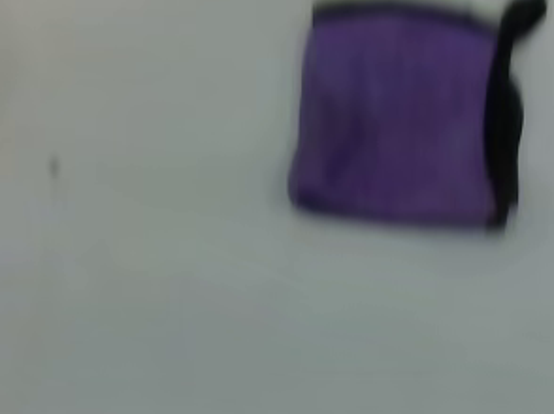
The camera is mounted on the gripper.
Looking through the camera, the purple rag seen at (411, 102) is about 0.562 metres away.
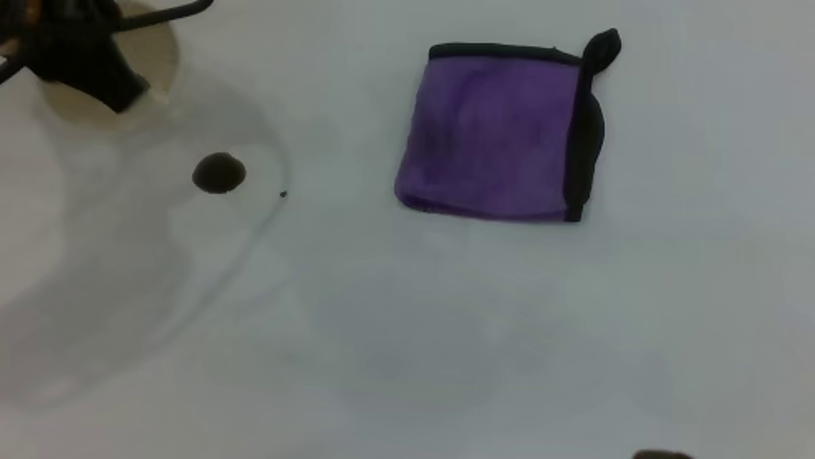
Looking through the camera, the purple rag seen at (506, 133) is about 0.594 metres away.
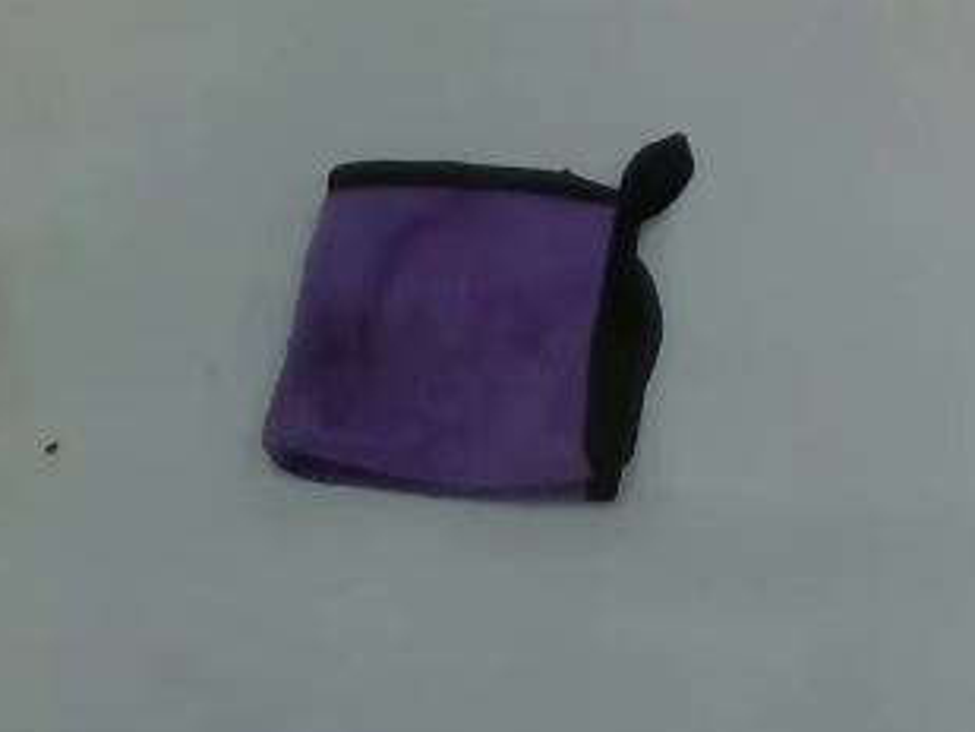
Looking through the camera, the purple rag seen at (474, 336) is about 0.593 metres away.
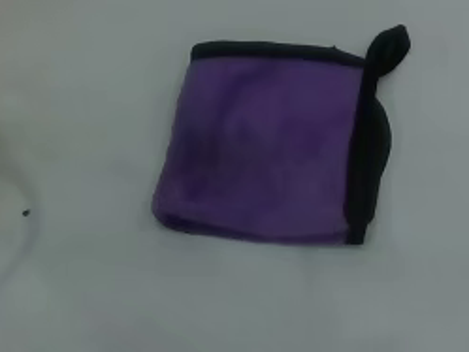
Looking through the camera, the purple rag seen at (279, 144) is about 0.594 metres away.
